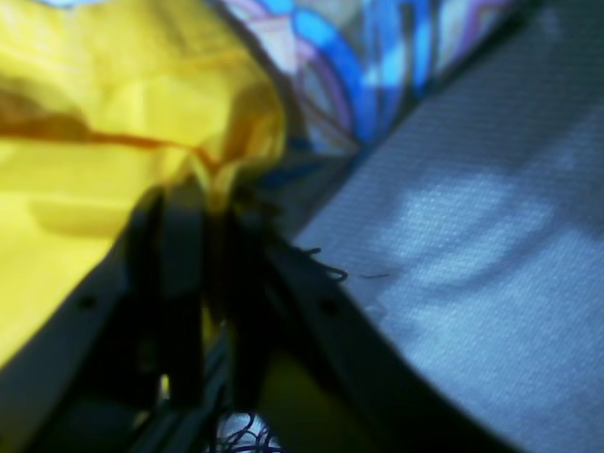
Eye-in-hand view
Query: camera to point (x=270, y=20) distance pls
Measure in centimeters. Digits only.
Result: 10.9
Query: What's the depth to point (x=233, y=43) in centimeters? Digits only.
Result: 10.8
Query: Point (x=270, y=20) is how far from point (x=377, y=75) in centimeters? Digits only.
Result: 2.4
